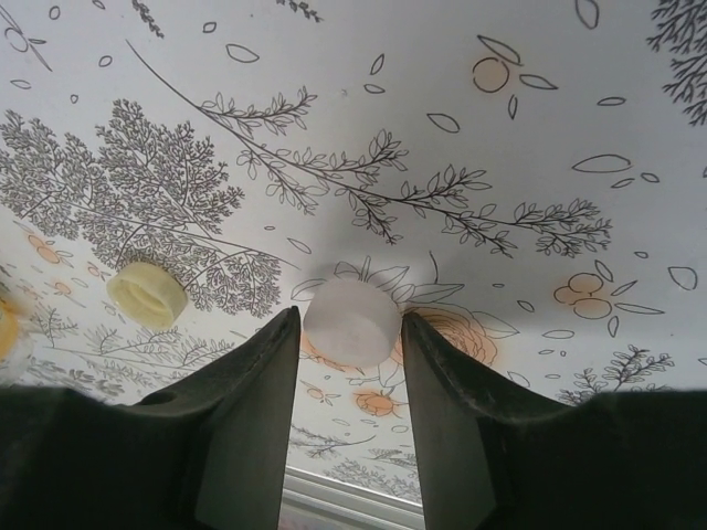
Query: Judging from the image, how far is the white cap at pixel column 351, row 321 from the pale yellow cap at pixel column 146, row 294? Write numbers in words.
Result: four inches
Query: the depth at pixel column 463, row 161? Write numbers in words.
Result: four inches
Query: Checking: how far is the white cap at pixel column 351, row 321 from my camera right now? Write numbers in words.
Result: five inches
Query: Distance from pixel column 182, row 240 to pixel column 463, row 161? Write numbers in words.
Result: four inches
